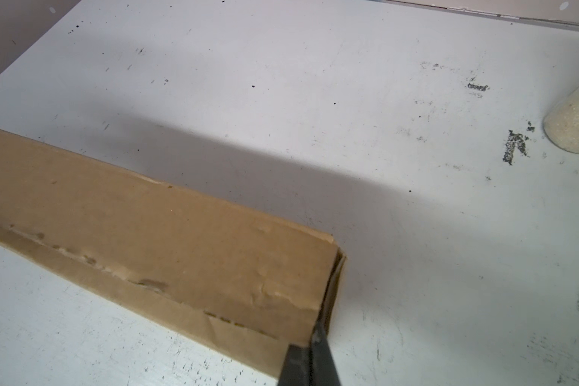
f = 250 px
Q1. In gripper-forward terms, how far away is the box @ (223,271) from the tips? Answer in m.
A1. Around 0.012 m

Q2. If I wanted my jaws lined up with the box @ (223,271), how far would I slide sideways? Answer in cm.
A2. Left by 3.1 cm

